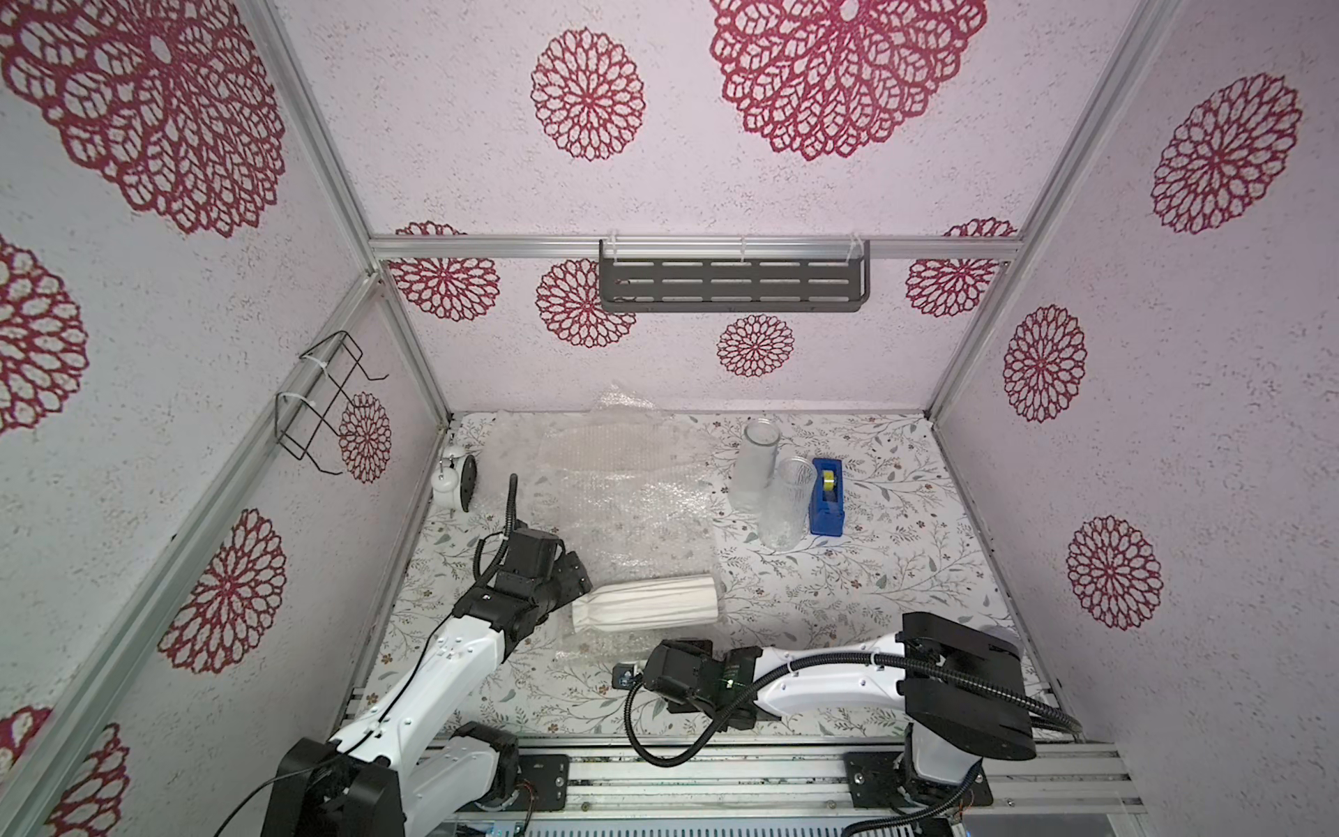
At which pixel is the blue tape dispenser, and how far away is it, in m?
(826, 514), 0.981 m
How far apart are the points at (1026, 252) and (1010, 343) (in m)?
0.17
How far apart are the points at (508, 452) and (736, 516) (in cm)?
52.5
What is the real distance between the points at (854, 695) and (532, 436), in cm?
89.2
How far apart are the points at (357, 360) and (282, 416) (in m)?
0.18
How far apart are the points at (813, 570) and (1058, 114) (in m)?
0.83
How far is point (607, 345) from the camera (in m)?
1.14
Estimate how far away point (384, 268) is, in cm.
96.9
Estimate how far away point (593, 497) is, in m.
1.05
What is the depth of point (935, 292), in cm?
104.8
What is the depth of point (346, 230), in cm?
89.6
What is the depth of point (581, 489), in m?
1.05
